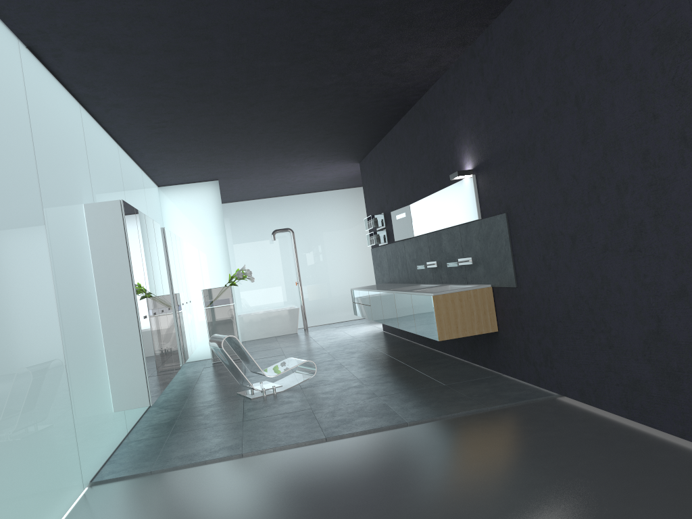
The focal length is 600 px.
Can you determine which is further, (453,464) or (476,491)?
(453,464)

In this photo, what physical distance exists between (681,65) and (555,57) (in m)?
1.49

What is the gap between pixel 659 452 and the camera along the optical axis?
406 cm

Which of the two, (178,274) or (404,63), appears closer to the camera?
(404,63)

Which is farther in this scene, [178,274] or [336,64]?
[178,274]

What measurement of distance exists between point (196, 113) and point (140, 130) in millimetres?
984

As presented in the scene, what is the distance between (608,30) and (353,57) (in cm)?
293

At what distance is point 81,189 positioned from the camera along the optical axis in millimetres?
6306

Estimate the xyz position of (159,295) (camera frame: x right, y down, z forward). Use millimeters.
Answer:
(-2480, 306, 7953)

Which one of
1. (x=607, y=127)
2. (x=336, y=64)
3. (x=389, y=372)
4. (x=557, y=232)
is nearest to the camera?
(x=607, y=127)

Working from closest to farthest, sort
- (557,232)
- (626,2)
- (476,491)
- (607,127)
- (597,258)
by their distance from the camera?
(476,491) → (626,2) → (607,127) → (597,258) → (557,232)

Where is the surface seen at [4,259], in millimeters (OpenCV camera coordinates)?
(-2292, -90, 4021)

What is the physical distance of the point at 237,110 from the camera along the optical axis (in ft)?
26.0

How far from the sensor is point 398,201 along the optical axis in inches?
418

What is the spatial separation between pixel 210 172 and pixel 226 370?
3989 mm

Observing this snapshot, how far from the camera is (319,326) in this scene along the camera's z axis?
16.7 meters

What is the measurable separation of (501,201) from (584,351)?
6.37ft

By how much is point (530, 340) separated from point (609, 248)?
1824 millimetres

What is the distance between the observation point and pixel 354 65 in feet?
22.4

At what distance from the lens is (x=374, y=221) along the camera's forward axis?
11.8 meters

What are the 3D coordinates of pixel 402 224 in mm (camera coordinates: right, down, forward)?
(967, -820, 10266)

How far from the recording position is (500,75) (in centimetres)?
610

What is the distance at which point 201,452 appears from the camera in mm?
5607
